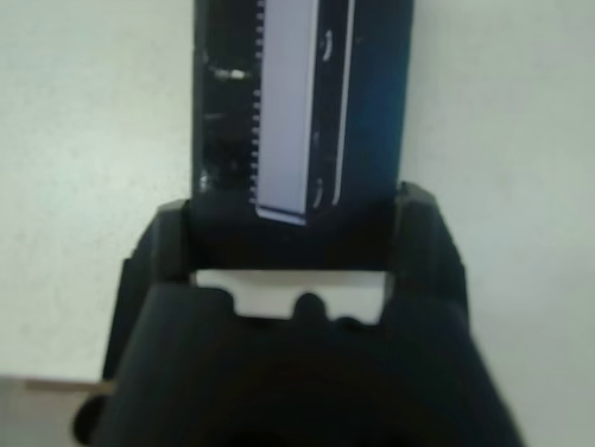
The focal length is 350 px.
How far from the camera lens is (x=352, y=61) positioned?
9.8 cm

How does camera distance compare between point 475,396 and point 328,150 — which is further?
point 328,150

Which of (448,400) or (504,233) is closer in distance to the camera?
(448,400)

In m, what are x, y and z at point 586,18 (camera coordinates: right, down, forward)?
(0.117, -0.083, 0.144)

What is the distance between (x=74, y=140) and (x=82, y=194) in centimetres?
2.1

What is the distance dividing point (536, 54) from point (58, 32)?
18.6cm

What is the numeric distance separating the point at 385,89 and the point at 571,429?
5.63 inches

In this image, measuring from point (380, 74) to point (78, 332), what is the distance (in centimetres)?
13.4

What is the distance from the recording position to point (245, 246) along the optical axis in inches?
3.83

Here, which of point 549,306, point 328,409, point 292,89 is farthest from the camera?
point 549,306

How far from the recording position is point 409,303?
54 millimetres

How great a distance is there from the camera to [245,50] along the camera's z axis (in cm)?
9.5

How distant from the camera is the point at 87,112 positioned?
0.427 feet

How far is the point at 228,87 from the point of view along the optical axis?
95mm

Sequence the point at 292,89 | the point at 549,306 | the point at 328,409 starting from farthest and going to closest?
the point at 549,306
the point at 292,89
the point at 328,409

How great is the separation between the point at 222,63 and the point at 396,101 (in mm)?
49

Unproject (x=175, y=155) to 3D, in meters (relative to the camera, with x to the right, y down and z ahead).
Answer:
(-0.046, -0.026, 0.131)

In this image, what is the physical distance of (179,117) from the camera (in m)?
0.132

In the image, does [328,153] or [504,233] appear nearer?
[328,153]

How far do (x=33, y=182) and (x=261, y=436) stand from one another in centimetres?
13.7

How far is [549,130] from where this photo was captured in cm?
14.1

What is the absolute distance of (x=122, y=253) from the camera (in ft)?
0.421

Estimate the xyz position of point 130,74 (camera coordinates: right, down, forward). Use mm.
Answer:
(-64, -57, 132)
